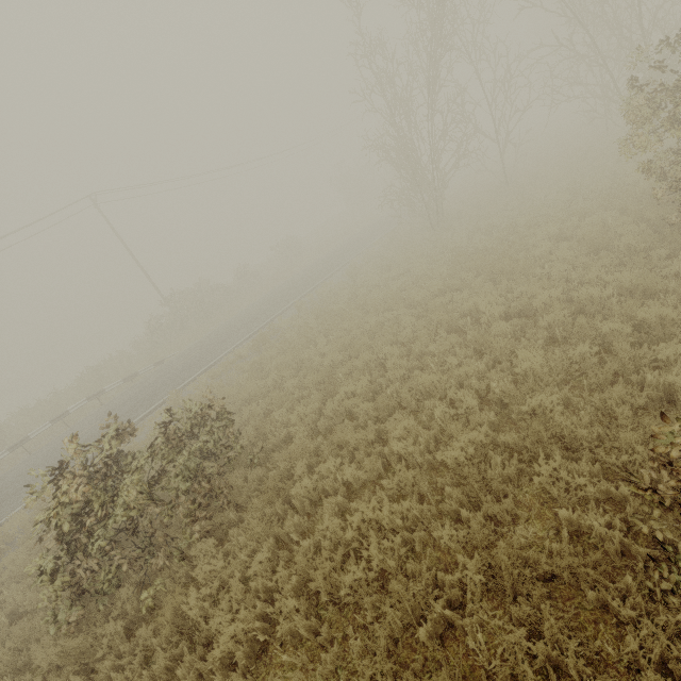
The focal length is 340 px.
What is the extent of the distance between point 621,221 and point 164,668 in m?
13.8

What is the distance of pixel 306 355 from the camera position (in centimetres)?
1195

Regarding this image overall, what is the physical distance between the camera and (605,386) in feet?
18.6

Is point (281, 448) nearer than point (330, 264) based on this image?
Yes

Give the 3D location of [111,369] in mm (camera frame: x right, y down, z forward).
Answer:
(-17415, 2222, 25859)

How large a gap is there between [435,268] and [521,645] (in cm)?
1236

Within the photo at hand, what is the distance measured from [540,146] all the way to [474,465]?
31.5 metres

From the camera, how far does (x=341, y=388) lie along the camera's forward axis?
8289mm

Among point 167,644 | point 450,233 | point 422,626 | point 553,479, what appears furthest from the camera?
point 450,233

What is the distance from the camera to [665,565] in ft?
10.5

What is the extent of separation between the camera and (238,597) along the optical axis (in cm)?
500

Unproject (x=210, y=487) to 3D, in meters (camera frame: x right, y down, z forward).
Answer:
(-2.49, 2.81, 6.50)

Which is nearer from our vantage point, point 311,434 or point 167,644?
point 167,644

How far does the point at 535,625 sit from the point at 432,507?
1.66m

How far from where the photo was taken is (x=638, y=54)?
7.74m

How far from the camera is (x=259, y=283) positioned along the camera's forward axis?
33.8 metres

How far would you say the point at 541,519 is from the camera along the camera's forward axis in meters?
4.39

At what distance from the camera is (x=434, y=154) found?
58.1 feet

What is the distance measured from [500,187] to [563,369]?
17.6 meters

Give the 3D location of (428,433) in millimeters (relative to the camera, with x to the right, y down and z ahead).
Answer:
(1586, 1682, 6152)

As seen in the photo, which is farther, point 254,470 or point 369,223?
point 369,223

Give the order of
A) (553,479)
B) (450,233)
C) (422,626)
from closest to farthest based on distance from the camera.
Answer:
(422,626), (553,479), (450,233)

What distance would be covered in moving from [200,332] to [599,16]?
91.5ft
